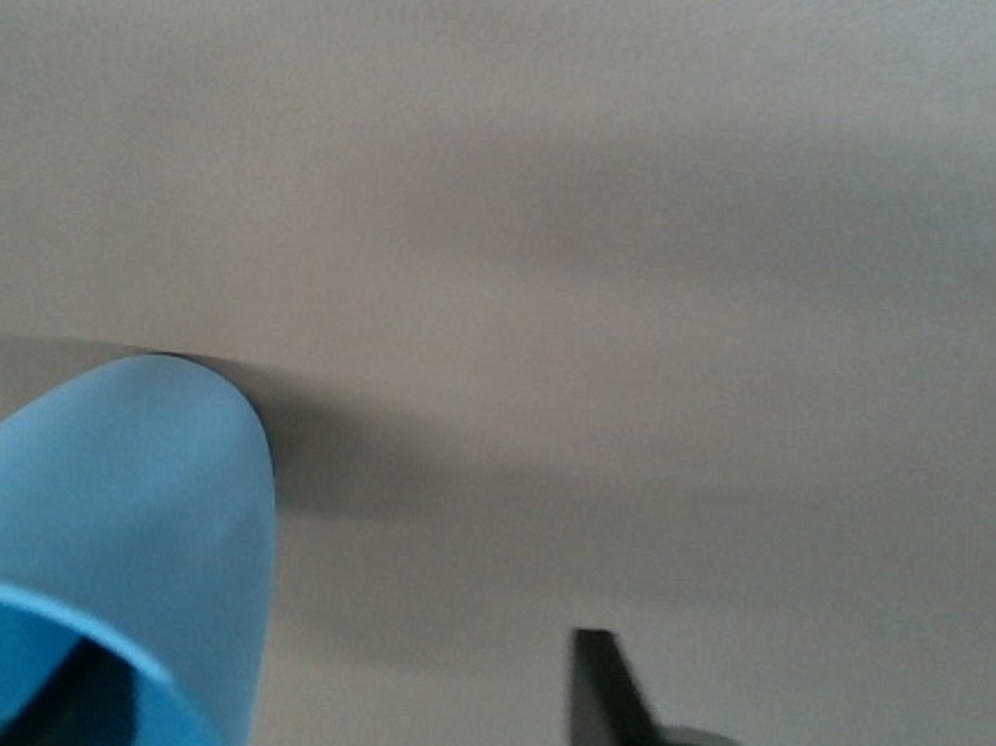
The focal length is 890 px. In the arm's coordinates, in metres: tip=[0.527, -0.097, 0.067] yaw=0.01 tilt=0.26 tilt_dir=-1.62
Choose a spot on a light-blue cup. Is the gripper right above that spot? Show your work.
Light-blue cup: pixel (108, 518)
Where the gripper would land: (376, 476)
Error right in the picture ≈ -0.039 m
Error up in the picture ≈ 0.036 m (measured in the arm's xy plane; from this camera angle, the point appears below the landing spot)
Picture right, in the arm's axes = (cos(yaw), sin(yaw)) = (cos(0.01), sin(0.01)) = (1.000, 0.010)
Picture up, in the arm's axes = (-sin(yaw), cos(yaw)) = (-0.010, 1.000)
Move = error right * picture right + error up * picture up = -0.039 * (1.000, 0.010) + 0.036 * (-0.010, 1.000) = (-0.039, 0.036) m
Goal = tip + move = (0.527, -0.097) + (-0.039, 0.036) = (0.488, -0.061) m
Distance to move = sqrt((-0.039)^2 + 0.036^2) = 0.053 m
Lined up (within 0.02 m)? 0.053 >= 0.02, so no
